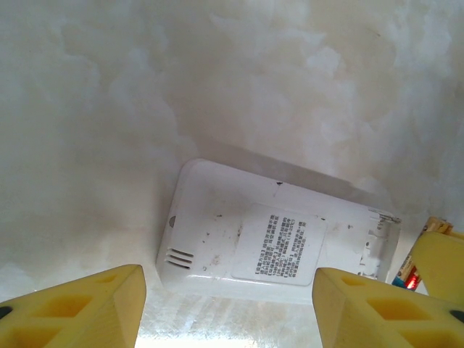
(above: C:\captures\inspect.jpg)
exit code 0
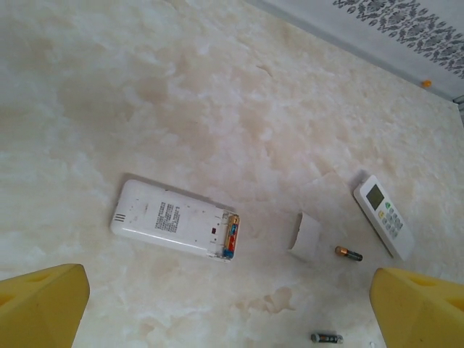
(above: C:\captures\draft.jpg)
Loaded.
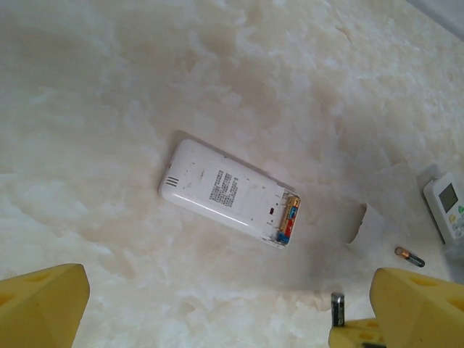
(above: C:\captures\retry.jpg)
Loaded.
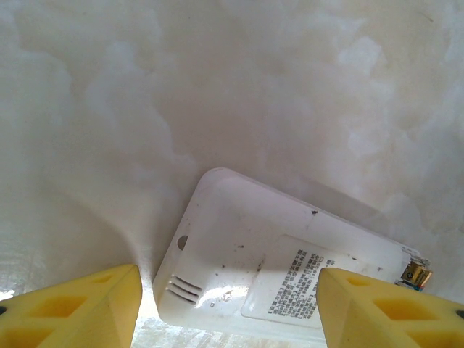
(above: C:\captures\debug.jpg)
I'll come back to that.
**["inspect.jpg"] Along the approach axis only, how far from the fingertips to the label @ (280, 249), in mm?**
The label @ (280, 249): 26 mm.

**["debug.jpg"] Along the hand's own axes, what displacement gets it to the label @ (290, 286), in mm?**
21 mm right, 7 mm down and 4 mm forward from the fingertips.

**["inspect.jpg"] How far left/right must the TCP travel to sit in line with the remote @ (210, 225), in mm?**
7 mm left or so.

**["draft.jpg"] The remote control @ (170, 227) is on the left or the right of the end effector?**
I'd say left.

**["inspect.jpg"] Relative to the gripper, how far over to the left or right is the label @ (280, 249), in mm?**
22 mm right to line up with the label @ (280, 249).

